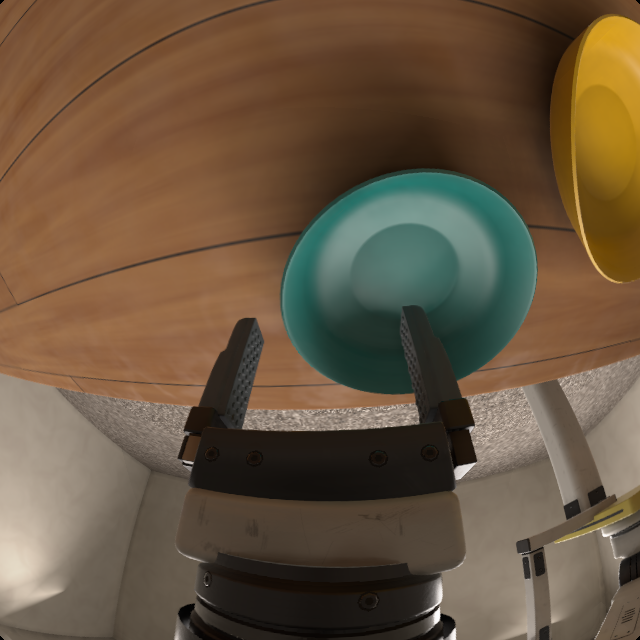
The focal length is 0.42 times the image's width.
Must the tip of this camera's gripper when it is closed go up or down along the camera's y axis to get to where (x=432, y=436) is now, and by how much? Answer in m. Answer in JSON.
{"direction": "down", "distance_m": 0.028}

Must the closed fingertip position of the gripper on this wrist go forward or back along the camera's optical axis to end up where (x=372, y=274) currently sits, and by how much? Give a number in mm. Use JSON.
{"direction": "forward", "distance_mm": 28}

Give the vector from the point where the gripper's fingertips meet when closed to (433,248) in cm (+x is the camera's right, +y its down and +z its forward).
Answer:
(6.1, -4.4, 1.4)

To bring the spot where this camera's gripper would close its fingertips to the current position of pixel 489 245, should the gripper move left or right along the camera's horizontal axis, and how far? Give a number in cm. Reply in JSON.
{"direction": "right", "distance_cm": 9.2}

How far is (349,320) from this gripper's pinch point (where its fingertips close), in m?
0.05

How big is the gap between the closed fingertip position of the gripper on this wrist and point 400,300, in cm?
6.3

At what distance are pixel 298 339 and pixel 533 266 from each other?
0.13m

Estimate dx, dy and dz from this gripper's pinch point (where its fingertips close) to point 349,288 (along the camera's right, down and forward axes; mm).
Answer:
(14, -22, 34)

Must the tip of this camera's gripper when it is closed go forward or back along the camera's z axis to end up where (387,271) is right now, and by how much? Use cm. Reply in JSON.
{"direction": "forward", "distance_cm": 2.6}

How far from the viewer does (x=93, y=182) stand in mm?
123

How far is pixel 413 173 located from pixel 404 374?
132mm

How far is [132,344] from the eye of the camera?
0.22 metres

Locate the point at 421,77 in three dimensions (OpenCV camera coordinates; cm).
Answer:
(5.0, -12.0, 8.9)

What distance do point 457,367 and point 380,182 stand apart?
131mm

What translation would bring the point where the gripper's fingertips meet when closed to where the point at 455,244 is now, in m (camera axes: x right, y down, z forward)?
(0.075, -0.046, 0.010)

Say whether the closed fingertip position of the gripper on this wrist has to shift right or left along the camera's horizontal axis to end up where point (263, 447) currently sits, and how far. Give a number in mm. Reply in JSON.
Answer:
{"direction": "left", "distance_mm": 19}

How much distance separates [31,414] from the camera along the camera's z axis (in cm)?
169.3

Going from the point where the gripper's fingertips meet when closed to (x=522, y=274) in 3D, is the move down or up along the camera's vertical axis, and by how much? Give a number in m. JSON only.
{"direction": "up", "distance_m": 0.027}

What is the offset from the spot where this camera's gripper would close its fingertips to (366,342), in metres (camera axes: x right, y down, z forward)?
(0.027, 0.013, 0.053)

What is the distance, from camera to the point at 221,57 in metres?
0.09
